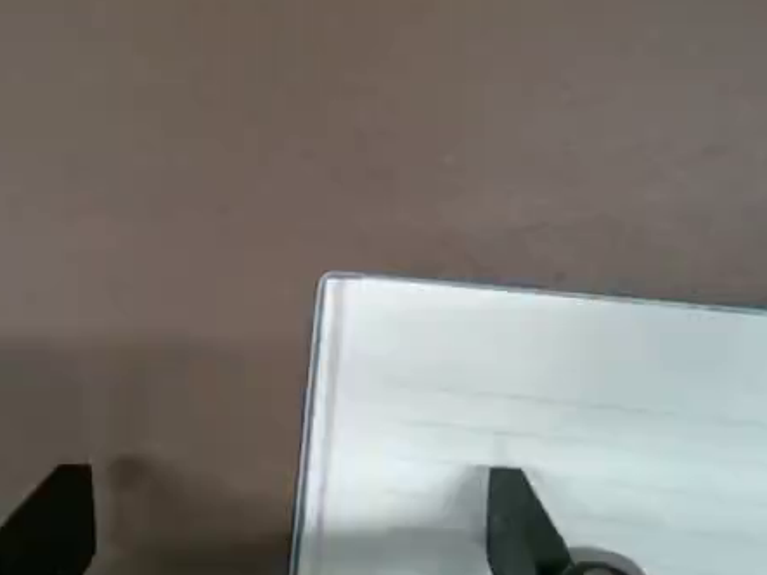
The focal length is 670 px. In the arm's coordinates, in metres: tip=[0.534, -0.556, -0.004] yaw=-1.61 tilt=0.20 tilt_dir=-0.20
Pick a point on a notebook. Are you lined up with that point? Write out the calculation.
Notebook: at (695, 440)
Going straight down, the gripper lands at: (294, 476)
Offset right in the picture ≈ 0.088 m
Offset up in the picture ≈ 0.010 m
Picture right, in the arm's axes = (cos(yaw), sin(yaw)) = (cos(-1.61), sin(-1.61)) = (-0.039, -0.999)
Picture up, in the arm's axes = (-sin(yaw), cos(yaw)) = (0.999, -0.039)
Move = offset right × picture right + offset up × picture up = 0.088 × (-0.039, -0.999) + 0.010 × (0.999, -0.039) = (0.007, -0.088) m
Target = tip + move = (0.534, -0.556) + (0.007, -0.088) = (0.541, -0.644) m
Length of the move = √(0.007² + (-0.088)²) = 0.088 m
Lined up (within 0.02 m)? 0.088 ≥ 0.02, so no
